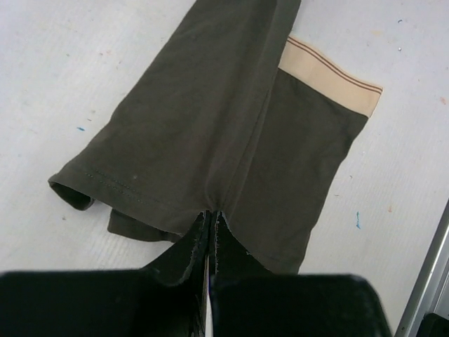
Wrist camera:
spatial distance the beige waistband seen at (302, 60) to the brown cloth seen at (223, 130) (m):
0.112
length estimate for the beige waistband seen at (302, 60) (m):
0.109
